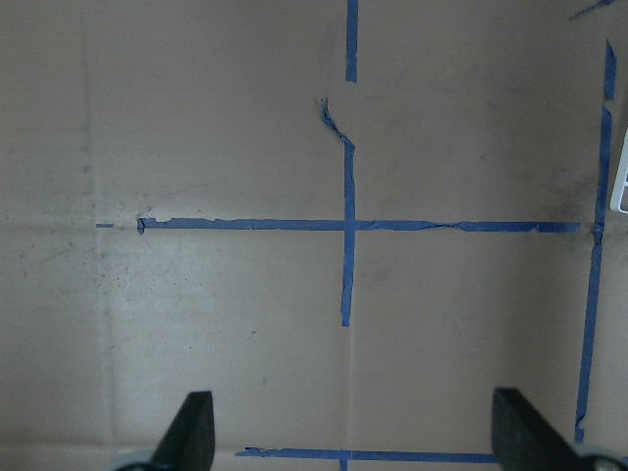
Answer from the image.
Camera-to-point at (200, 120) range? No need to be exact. approx. 430 millimeters
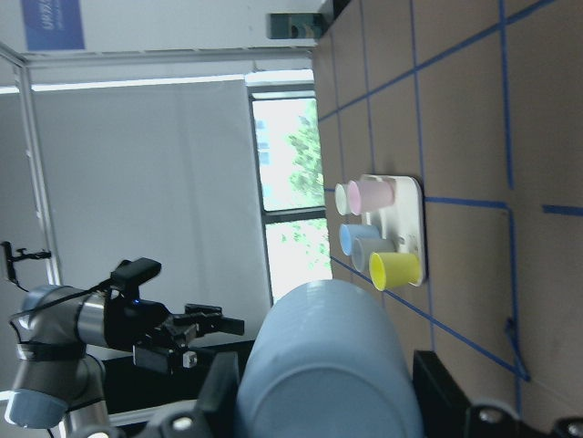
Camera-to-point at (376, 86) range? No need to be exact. approx. 1001 millimeters
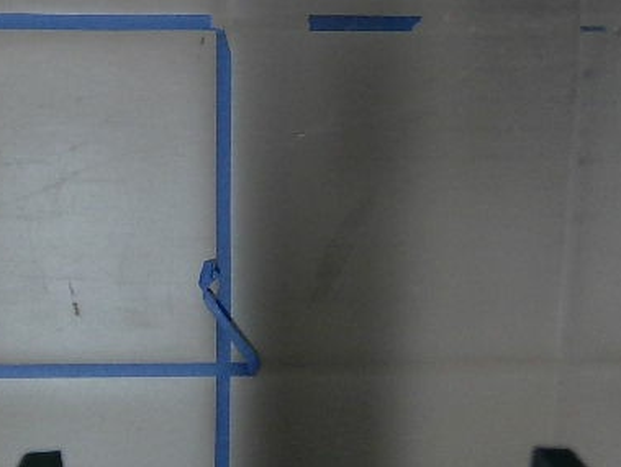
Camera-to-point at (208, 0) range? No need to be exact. approx. 482 millimeters
